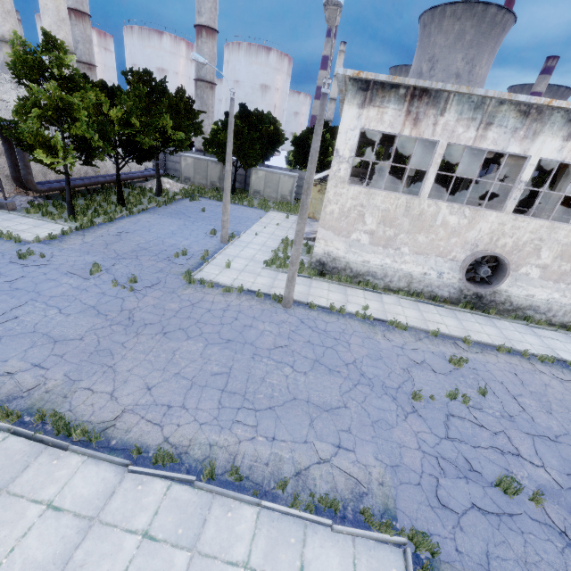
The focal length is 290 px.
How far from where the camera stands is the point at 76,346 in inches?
366

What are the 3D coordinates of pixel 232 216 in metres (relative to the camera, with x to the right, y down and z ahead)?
(-4.89, -6.36, 26.28)

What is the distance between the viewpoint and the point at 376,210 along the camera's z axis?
15.2m

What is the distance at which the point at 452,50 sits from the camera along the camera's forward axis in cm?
7600

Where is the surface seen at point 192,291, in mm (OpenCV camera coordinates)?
(-4401, 274, 13477)

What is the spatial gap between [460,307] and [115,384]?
17011 millimetres

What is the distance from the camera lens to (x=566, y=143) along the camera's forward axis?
1258 centimetres

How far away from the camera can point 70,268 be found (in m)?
13.6

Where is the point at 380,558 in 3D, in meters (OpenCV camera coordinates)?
(1.87, 5.38, 5.62)

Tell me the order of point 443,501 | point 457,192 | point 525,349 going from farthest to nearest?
point 457,192 > point 525,349 > point 443,501

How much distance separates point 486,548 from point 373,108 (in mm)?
15588

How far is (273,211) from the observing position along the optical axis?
30594mm

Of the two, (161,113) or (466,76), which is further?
(466,76)

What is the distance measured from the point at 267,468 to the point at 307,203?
29.2ft

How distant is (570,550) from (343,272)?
42.2ft

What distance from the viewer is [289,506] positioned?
239 inches

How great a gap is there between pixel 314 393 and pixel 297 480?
2.75 metres

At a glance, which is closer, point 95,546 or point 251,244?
point 95,546

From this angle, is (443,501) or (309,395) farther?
(309,395)

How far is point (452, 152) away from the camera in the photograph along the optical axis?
2633 centimetres

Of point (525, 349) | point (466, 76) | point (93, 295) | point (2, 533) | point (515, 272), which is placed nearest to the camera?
point (2, 533)

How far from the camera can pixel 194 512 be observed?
19.1ft

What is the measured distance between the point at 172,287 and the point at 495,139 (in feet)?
53.6
